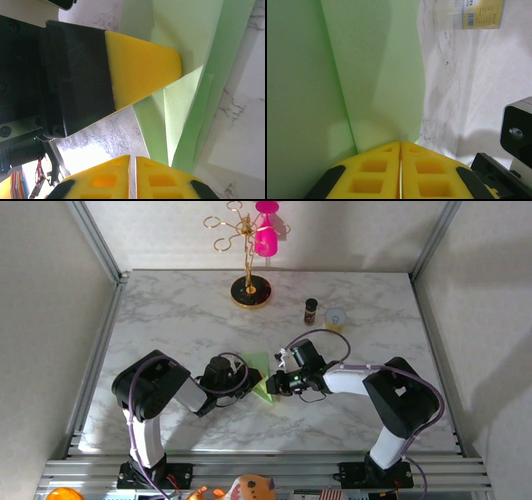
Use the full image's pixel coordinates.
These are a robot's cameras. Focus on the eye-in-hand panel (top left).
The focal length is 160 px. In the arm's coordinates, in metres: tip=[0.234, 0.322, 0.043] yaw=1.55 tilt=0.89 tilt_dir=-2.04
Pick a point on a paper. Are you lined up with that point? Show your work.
Paper: at (190, 41)
Spot straight below the gripper: (167, 150)
Gap right in the picture ≈ 0.017 m
Gap up in the picture ≈ 0.069 m
Picture right, in the arm's axes = (cos(yaw), sin(yaw)) = (cos(1.55), sin(1.55)) = (0.021, 1.000)
Picture up, in the arm's axes = (-sin(yaw), cos(yaw)) = (-1.000, 0.021)
Move = gap right × picture right + gap up × picture up = 0.017 × (0.021, 1.000) + 0.069 × (-1.000, 0.021) = (-0.069, 0.018) m
Goal = tip + move = (0.234, 0.322) + (-0.069, 0.018) = (0.165, 0.340) m
Length of the move = √((-0.069)² + 0.018²) = 0.071 m
Lined up (within 0.02 m)? 0.071 ≥ 0.02, so no
